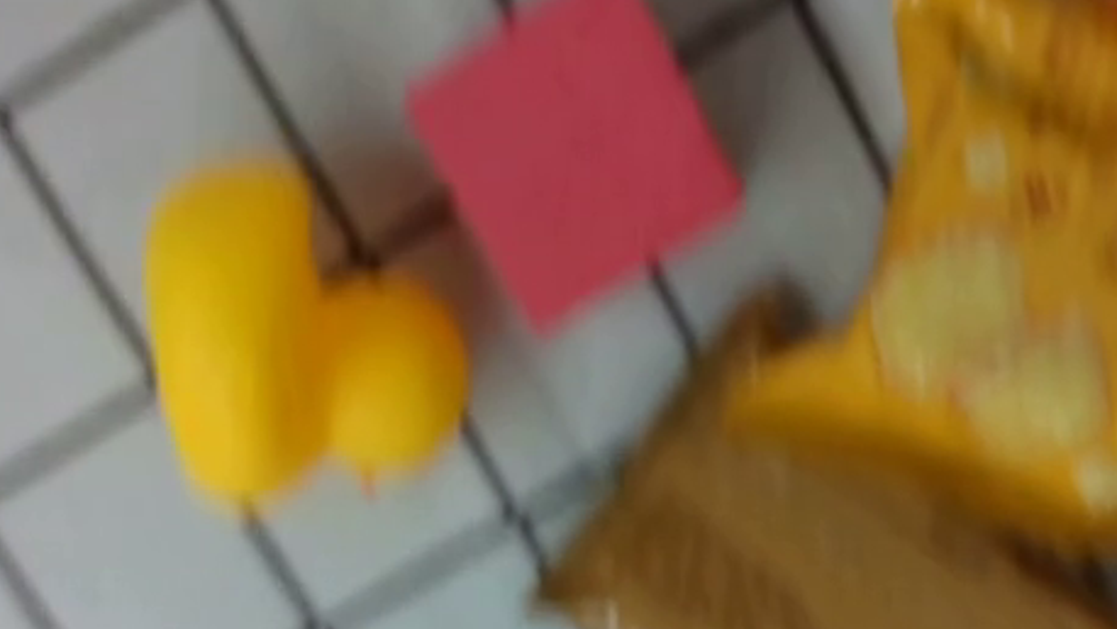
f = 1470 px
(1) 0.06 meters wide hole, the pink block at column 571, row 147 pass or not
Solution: Yes
